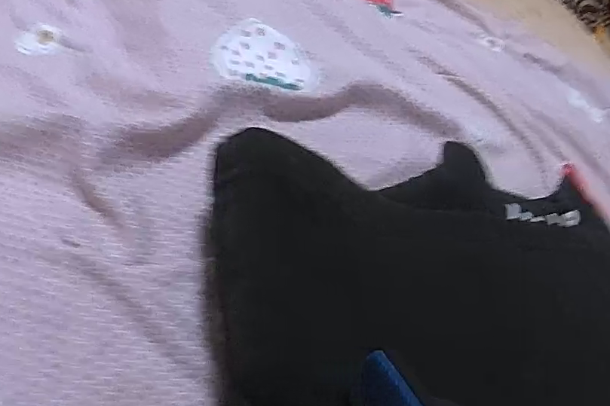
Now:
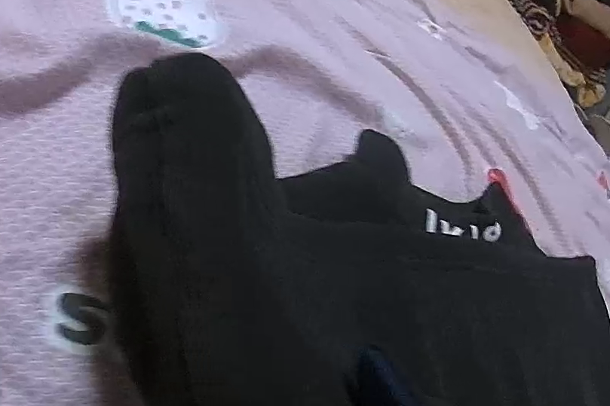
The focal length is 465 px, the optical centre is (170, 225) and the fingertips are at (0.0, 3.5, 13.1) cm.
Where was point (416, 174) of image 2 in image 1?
[496, 176]
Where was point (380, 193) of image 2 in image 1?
[462, 195]
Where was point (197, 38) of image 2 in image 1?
[296, 82]
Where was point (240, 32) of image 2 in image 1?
[330, 73]
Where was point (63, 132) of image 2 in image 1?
[204, 171]
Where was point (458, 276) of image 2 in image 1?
[538, 258]
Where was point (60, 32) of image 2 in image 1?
[184, 87]
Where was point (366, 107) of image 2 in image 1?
[445, 123]
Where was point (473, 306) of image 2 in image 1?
[560, 284]
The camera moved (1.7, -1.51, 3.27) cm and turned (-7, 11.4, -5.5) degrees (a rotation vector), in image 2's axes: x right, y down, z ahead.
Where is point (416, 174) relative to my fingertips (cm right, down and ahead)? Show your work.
In image 1: (496, 176)
Lens distortion: too large to triangulate
Estimated depth ≈ 24.5 cm
Right of the camera ≈ 14.5 cm
Down from the camera ≈ -3.0 cm
Offset = (right, down, depth) - fingertips = (14.5, -3.0, 24.5) - (0.0, 3.5, 13.1) = (14.5, -6.5, 11.4) cm
Between the fingers? no
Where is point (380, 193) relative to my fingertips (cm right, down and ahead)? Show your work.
In image 1: (462, 195)
Lens distortion: too large to triangulate
Estimated depth ≈ 19.2 cm
Right of the camera ≈ 9.4 cm
Down from the camera ≈ -1.4 cm
Offset = (right, down, depth) - fingertips = (9.4, -1.4, 19.2) - (0.0, 3.5, 13.1) = (9.4, -4.9, 6.1) cm
Between the fingers? no
